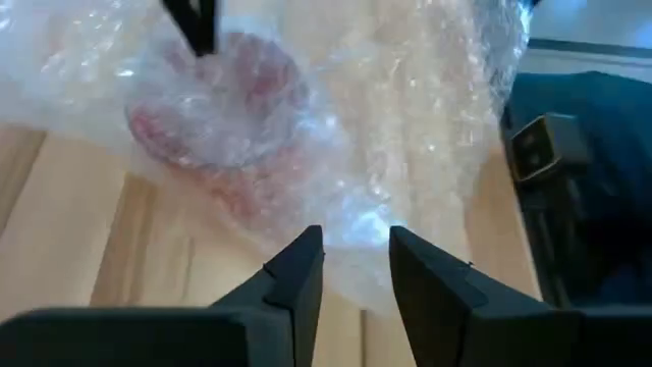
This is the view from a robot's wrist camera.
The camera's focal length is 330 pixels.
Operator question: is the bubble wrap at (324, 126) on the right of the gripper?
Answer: No
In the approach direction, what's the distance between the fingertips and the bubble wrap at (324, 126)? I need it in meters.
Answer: Around 0.196m to go.
